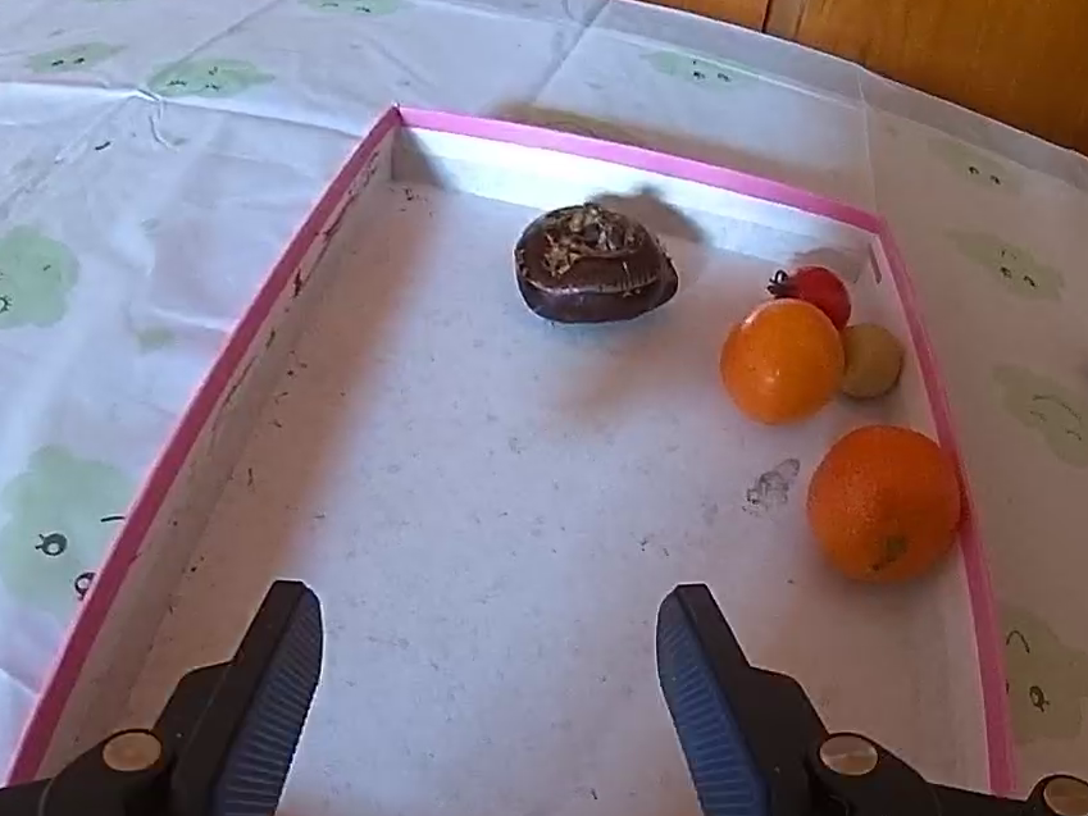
**From the camera's angle, does the dark brown fruit at [588, 264] head right if it's pushed at the small red fruit at [815, 287]?**
yes

**If you edit the photo so the dark brown fruit at [588, 264] and the small tan fruit at [873, 350] trade places, would the dark brown fruit at [588, 264] then be on the left or right of the small tan fruit at [873, 350]?**
right

**Suppose the image is mirrored so that its left and right trade places. Is the small red fruit at [815, 287] then on the right or left side?**
left

